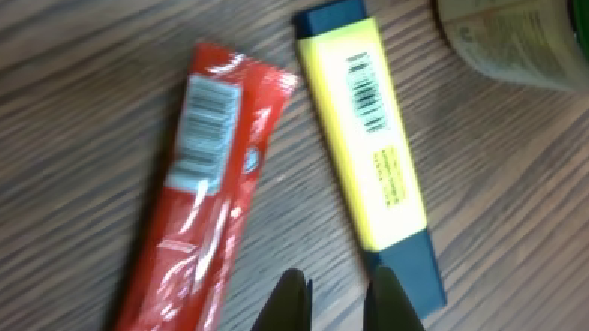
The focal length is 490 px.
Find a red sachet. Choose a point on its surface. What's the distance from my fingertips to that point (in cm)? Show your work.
Where the fingertips would meet: pixel (327, 294), depth ≈ 9.5 cm
Red sachet: pixel (239, 90), depth ≈ 14.5 cm
Ahead = object depth - fingertip depth = 14.5 - 9.5 = 5.0 cm
Right of the fingertips ≈ -2.7 cm
Down from the fingertips ≈ -4.3 cm
Straight-line distance = sqrt(ahead^2 + right^2 + down^2) = sqrt(5.0^2 + (-2.7)^2 + (-4.3)^2) = 7.1 cm
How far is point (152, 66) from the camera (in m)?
0.143
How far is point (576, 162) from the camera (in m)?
0.212
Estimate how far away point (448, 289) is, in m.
0.198
